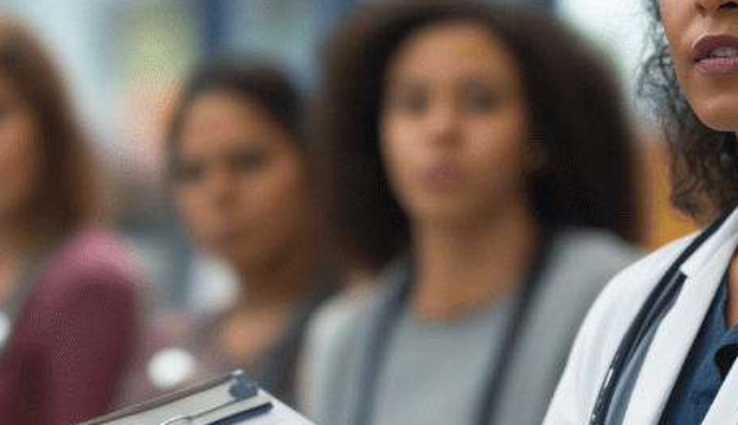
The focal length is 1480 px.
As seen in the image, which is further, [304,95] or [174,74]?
[174,74]

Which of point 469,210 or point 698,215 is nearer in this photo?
point 698,215

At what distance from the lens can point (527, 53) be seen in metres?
2.79

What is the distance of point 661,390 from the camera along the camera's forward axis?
4.93 ft

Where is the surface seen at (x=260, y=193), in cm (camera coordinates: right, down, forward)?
(-23, -4, 311)

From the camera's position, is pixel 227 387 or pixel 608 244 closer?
pixel 227 387

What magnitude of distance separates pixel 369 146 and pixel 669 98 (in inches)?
50.1

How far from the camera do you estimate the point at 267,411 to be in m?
1.55

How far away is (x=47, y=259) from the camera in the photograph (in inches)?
128

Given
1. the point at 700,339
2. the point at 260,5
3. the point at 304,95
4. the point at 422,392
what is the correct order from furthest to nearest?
the point at 260,5
the point at 304,95
the point at 422,392
the point at 700,339

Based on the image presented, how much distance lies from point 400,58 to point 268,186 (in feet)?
1.49

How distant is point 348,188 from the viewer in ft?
9.67

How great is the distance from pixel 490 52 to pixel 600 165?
311mm

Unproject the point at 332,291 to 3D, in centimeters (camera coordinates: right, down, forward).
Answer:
(-7, 16, 302)

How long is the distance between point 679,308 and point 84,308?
5.97 ft

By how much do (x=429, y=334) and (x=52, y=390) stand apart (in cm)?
86

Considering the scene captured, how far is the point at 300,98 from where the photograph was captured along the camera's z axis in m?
3.24

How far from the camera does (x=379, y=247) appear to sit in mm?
2982

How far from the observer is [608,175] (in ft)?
9.35

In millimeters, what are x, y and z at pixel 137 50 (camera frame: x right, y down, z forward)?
(-963, -673, 6156)

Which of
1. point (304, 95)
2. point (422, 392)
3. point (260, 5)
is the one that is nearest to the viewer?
point (422, 392)

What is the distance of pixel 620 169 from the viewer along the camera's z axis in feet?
9.43

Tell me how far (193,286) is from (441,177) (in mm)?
2920
